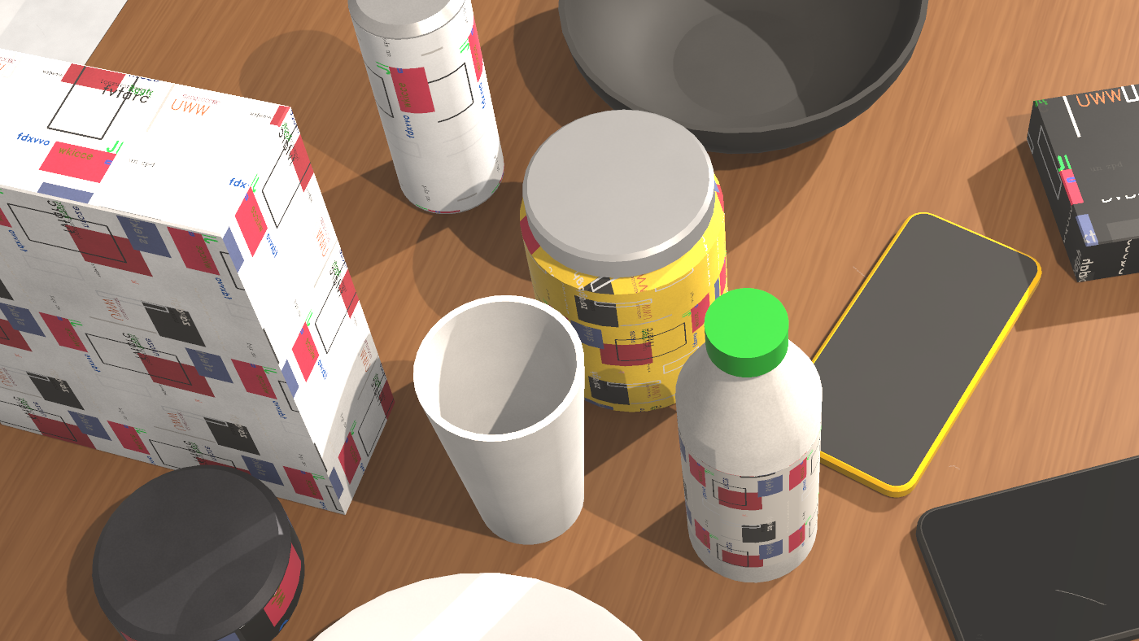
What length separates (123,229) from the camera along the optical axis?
625 mm

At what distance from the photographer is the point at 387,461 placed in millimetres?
793

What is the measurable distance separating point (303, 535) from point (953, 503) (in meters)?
0.282

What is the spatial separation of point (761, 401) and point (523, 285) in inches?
8.84

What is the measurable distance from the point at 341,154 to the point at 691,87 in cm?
18.1

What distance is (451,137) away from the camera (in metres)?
0.816

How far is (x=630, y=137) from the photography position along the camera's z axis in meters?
0.729

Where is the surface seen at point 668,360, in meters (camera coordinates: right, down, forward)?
(0.043, 0.017, 0.757)

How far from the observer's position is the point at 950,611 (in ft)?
2.356

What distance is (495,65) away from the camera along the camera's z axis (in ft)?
3.013

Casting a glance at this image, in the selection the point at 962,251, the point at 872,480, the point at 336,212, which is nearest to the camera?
the point at 872,480

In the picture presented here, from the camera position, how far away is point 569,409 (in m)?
0.676

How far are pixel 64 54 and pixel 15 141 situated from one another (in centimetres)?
129.4

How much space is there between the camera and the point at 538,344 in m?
0.719

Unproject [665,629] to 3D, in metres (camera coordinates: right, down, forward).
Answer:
(0.040, 0.129, 0.734)

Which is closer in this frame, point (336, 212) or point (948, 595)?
point (948, 595)

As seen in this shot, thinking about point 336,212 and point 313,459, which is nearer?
point 313,459
